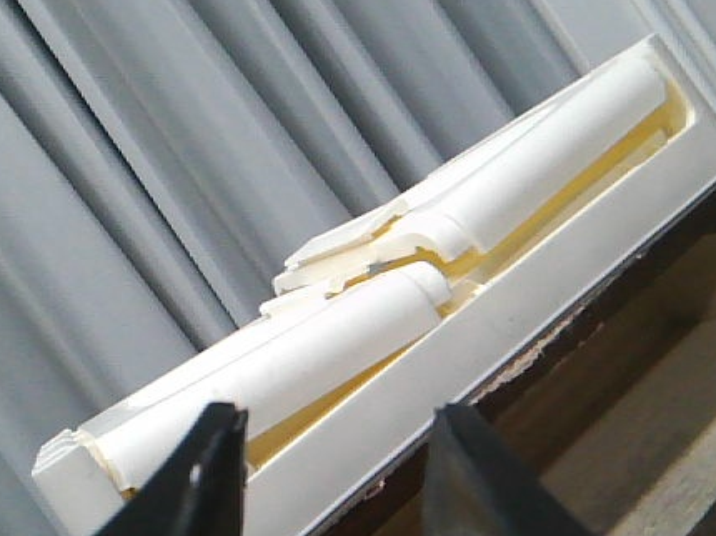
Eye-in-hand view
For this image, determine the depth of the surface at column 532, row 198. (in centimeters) 34.2 centimeters
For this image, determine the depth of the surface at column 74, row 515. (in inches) 10.6 inches
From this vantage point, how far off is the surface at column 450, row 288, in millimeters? 328 millimeters
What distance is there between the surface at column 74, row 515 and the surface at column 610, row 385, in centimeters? 28.0 centimeters
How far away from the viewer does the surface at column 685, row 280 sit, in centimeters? 44.9 centimeters
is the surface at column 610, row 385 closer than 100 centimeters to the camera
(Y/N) Y
